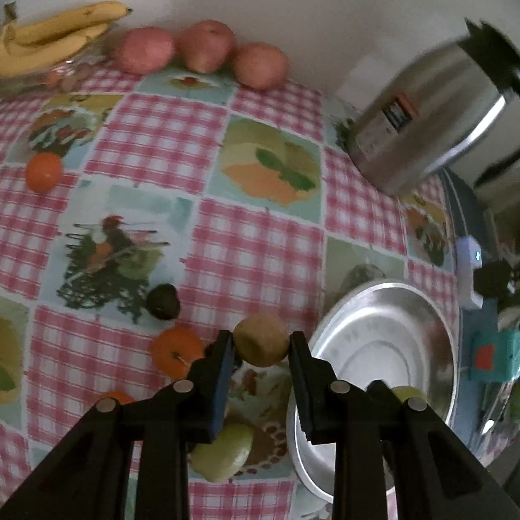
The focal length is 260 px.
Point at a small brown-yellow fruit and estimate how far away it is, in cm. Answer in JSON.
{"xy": [259, 337], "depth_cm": 11.2}
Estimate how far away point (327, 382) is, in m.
0.08
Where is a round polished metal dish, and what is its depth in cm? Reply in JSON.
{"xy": [387, 333], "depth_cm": 24.2}
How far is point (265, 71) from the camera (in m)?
0.24
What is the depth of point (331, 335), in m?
0.22
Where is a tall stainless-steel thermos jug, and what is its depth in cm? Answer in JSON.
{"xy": [443, 102], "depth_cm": 16.8}
